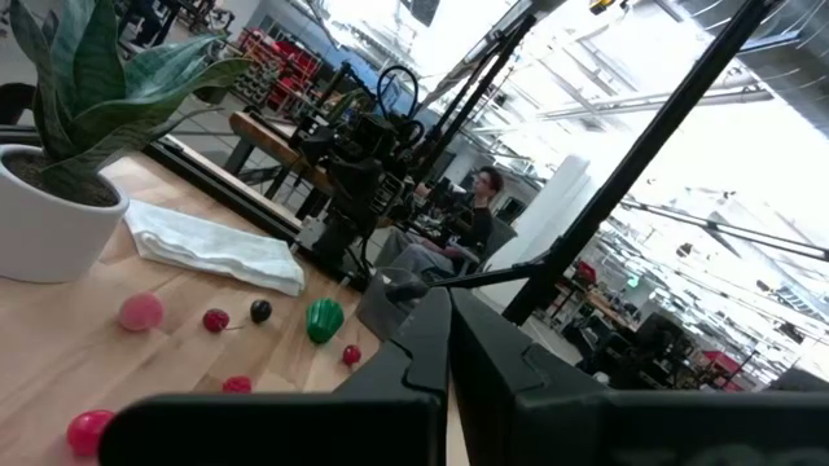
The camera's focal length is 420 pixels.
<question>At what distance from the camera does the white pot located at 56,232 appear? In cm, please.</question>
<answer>32.2 cm</answer>
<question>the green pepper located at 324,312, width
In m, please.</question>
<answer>0.049 m</answer>
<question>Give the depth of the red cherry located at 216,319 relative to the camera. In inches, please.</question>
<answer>16.7 in</answer>
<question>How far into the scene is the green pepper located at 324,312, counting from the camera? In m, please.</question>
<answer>0.539 m</answer>
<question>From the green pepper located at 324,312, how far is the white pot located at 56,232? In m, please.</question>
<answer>0.289 m</answer>
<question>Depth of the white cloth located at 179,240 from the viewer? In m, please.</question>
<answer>0.503 m</answer>
